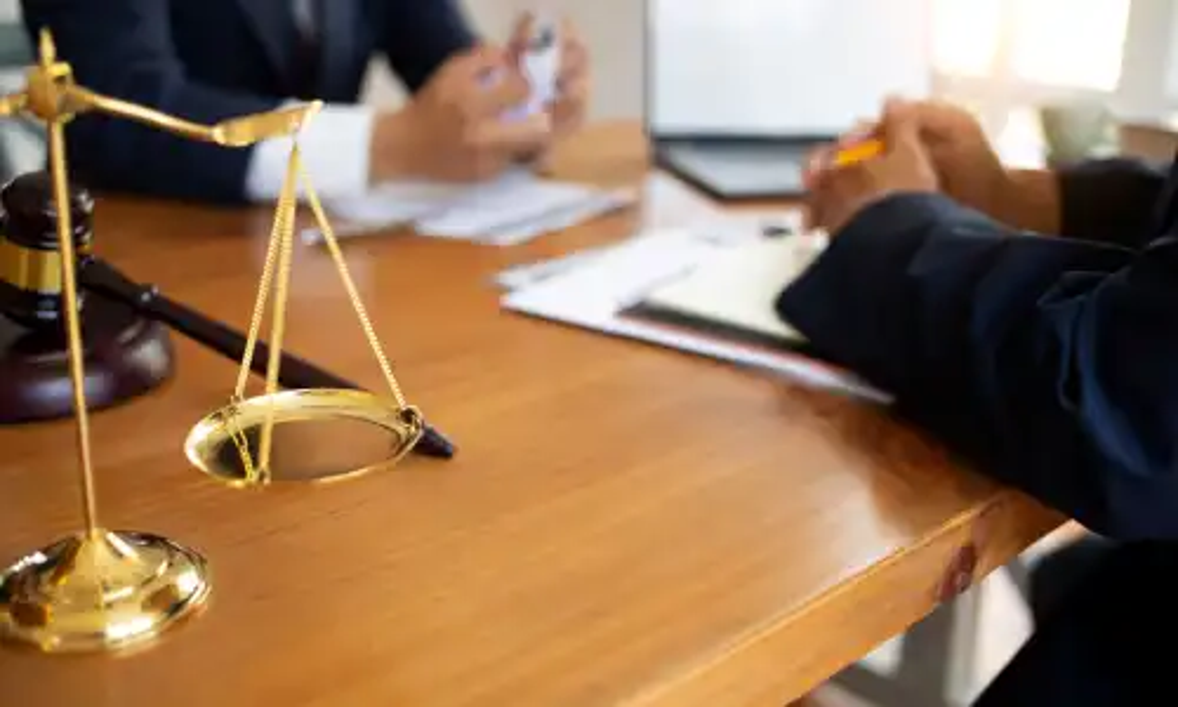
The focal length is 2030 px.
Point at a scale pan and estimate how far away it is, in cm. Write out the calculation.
Location: (305, 437)
Endpoints: (184, 448), (422, 425)
Apparent span = √((422 − 184)² + (448 − 425)²) = 239 px
Real span ≈ 11.2 cm
Distance = focal length × real span / apparent span = 2030 × 11.2 / 239 = 95.1 cm
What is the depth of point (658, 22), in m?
1.72
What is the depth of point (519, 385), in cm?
111.0
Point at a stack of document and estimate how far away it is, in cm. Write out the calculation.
Location: (686, 298)
Endpoints: (517, 274), (884, 397)
Apparent span = √((884 − 517)² + (397 − 274)²) = 387 px
Real span ≈ 23.6 cm
Distance = focal length × real span / apparent span = 2030 × 23.6 / 387 = 123.8 cm
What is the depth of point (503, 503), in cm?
97.8
